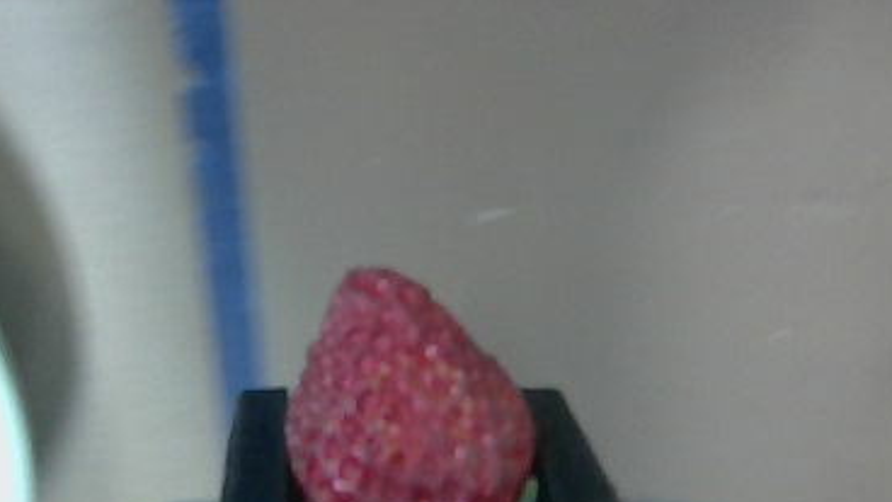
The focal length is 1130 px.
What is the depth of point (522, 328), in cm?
22.1
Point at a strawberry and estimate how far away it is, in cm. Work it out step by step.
Location: (413, 386)
Opposite edges: (286, 452), (535, 433)
Span in pixels = √((535 - 286)² + (452 - 433)²) = 250 px
Physical span ≈ 2.9 cm
Depth = focal length · physical span / span in pixels = 1130 · 2.9 / 250 = 13.1 cm
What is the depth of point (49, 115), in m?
0.20
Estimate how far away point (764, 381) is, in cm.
22.6
